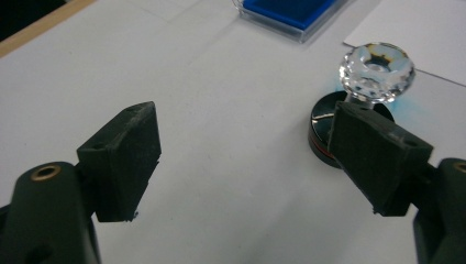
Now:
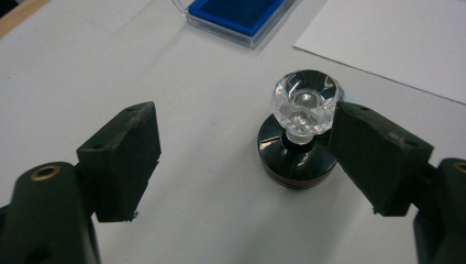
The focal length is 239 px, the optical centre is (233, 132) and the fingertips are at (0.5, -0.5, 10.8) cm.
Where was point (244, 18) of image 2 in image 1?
[297, 13]
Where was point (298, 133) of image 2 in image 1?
[364, 98]
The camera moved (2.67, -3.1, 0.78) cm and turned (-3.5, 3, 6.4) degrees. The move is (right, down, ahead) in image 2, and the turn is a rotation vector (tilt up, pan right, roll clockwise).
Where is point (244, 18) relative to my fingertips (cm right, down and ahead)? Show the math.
Same point in image 1: (297, 13)
Lens distortion: small
With the camera's turn undone = (297, 13) rotated by (3.5, -3, -6.4) degrees = (271, -10)
Disparity in y = -10 − 18 = -28 px
Pixels from centre = -10 − 132 = -142 px
Depth = (focal length × move down − pixels from centre × move ahead) / disparity = (239 × (-3.1) − (-142) × 0.78) / (-28) = (-740.9 − (-110.76)) / (-28) = -630.14 / (-28) = 22.5 cm
Right of the camera = (x − centre x) × depth / focal length = (244 − 233) × 22.5 / 239 = 1.0 cm
Down from the camera = (y − centre y) × depth / focal length = (18 − 132) × 22.5 / 239 = -10.7 cm
Offset = (right, down, depth) − fingertips = (1.0, -10.7, 22.5) − (0.5, -0.5, 10.8) = (0.5, -10.2, 11.7) cm
Between the fingers? no
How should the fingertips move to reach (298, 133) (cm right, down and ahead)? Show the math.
Same point in image 1: (364, 98)
Lens distortion: small
With the camera's turn undone = (364, 98) rotated by (3.5, -3, -6.4) degrees = (344, 71)
Disparity in y = 71 − 133 = -62 px
Pixels from centre = 71 − 132 = -61 px
Depth = (focal length × move down − pixels from centre × move ahead) / disparity = (239 × (-3.1) − (-61) × 0.78) / (-62) = (-740.9 − (-47.58)) / (-62) = -693.32 / (-62) = 11.2 cm
Right of the camera = (x − centre x) × depth / focal length = (298 − 233) × 11.2 / 239 = 3.0 cm
Down from the camera = (y − centre y) × depth / focal length = (133 − 132) × 11.2 / 239 = 0.0 cm
Offset = (right, down, depth) − fingertips = (3.0, 0.0, 11.2) − (0.5, -0.5, 10.8) = (2.5, 0.5, 0.4) cm
Between the fingers? maybe
